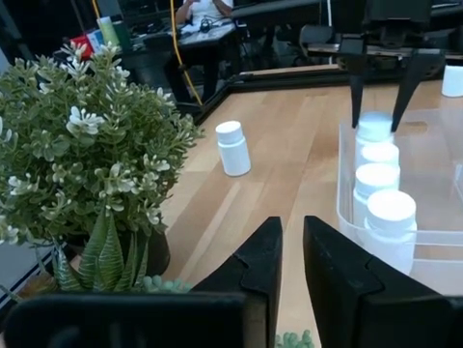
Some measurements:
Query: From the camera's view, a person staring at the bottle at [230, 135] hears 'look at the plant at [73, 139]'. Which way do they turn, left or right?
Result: left
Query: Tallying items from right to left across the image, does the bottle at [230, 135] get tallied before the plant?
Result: yes
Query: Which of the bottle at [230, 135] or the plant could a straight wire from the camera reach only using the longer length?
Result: the bottle
